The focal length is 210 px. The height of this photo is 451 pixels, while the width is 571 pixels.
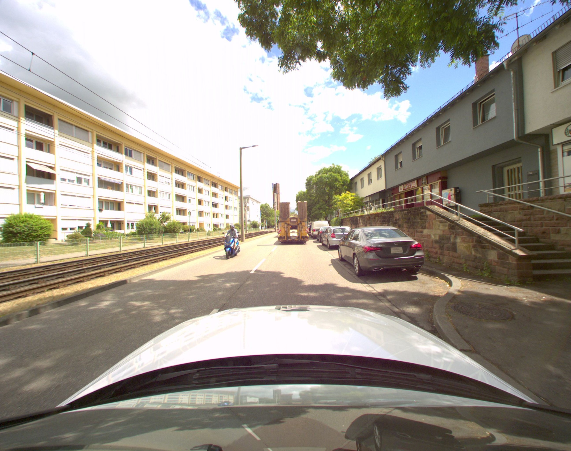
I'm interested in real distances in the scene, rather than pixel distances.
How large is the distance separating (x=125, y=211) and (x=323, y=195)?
28380 mm

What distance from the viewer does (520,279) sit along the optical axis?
445 centimetres

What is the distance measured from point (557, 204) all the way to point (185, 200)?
47.2 meters

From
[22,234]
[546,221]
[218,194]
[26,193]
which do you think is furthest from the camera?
[218,194]

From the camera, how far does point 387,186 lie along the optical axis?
63.9 ft

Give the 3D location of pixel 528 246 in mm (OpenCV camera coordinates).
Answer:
(6153, 581, 5511)

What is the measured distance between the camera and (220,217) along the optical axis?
5836 cm

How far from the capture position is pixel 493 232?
20.4ft

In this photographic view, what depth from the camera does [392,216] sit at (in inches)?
392

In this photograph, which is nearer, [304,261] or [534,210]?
[534,210]

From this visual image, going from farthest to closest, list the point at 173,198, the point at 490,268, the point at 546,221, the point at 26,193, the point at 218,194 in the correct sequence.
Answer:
the point at 218,194 → the point at 173,198 → the point at 26,193 → the point at 546,221 → the point at 490,268

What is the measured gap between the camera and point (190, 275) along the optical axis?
691 cm

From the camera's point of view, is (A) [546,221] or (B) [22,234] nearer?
(A) [546,221]

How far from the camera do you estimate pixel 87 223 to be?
22.3 metres

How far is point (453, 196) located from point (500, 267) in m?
9.27

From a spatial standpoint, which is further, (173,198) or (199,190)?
(199,190)

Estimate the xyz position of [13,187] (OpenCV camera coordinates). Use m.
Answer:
(-24.65, -3.21, 19.05)

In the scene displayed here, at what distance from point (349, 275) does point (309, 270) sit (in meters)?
1.40

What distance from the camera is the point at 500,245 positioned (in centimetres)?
473

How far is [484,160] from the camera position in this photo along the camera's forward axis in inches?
424

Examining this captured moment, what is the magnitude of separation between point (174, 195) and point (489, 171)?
42894mm

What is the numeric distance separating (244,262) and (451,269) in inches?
285

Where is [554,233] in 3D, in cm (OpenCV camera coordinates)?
(676, 24, 546)
